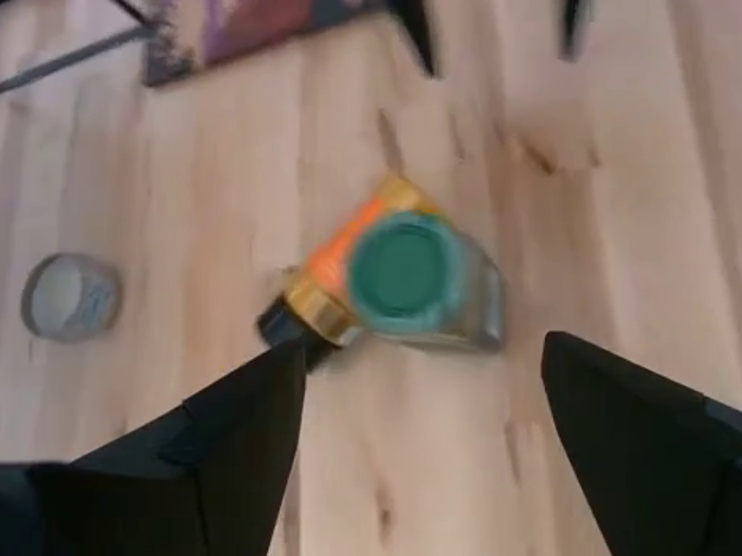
Q: If the gripper moves 5 in in the direction it points, is it still short of the green-capped jar at (413, 278), or not?
A: No.
